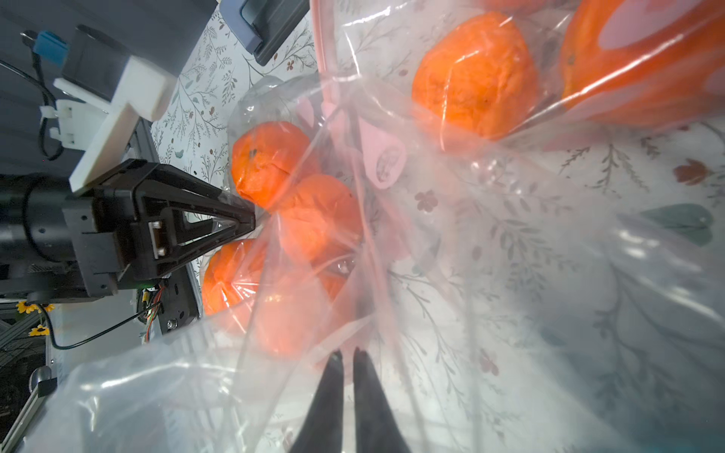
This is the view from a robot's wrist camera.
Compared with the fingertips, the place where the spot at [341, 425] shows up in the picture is lower.
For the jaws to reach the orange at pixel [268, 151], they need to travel 6.5 cm left, 4.7 cm up and 13.2 cm forward.
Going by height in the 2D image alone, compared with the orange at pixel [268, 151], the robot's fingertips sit lower.
